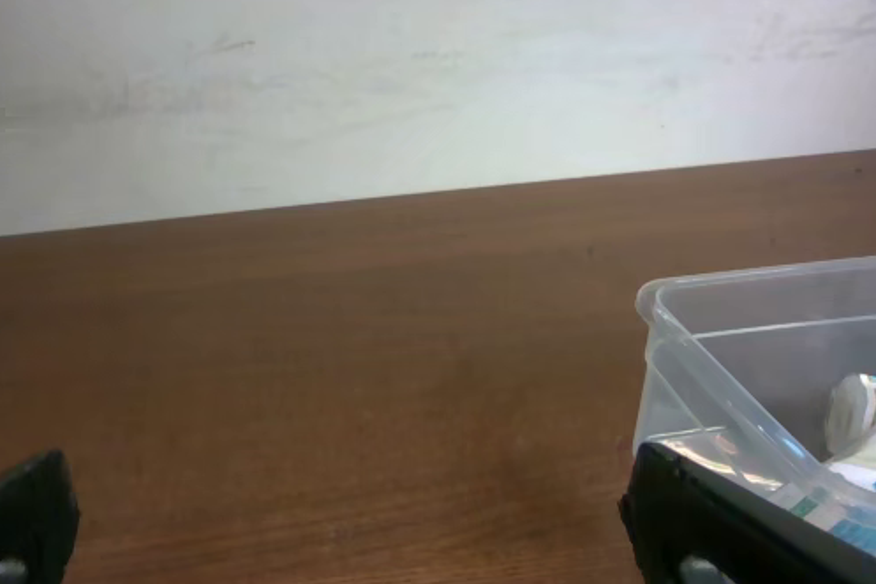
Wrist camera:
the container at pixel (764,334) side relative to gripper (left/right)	right
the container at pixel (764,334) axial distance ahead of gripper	6.7 in
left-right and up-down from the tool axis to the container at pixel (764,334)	8.0 in right, then 3.1 in down
